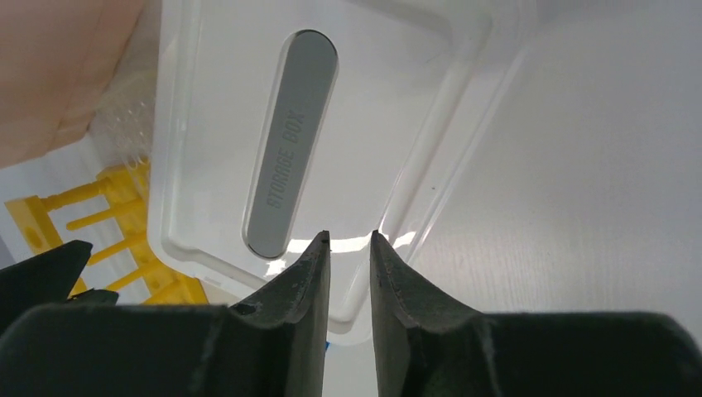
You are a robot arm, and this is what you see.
- less depth (pixel <472, 49> vs pixel <217, 167>): Pixel <472, 49>.
- nearer item, pixel <399, 265> vs pixel <317, 171>: Pixel <399, 265>.
- est. distance pixel <685, 62> to pixel <472, 49>: 0.10 m.
- lens-to-pixel <45, 31> distance: 0.23 m.
